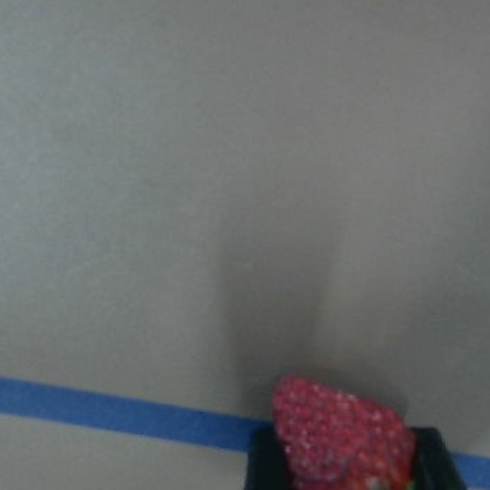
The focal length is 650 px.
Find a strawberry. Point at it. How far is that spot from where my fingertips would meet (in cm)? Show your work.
Where the fingertips would meet: pixel (345, 468), depth: about 16.0 cm
Strawberry: pixel (348, 448), depth: about 13.5 cm
Ahead = object depth - fingertip depth = 13.5 - 16.0 = -2.5 cm
Right of the fingertips: about -0.1 cm
Down from the fingertips: about -1.3 cm
Total distance = sqrt(ahead^2 + right^2 + down^2) = sqrt((-2.5)^2 + (-0.1)^2 + (-1.3)^2) = 2.8 cm
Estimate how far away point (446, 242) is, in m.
0.140
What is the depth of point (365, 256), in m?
0.140
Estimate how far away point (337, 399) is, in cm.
14.4
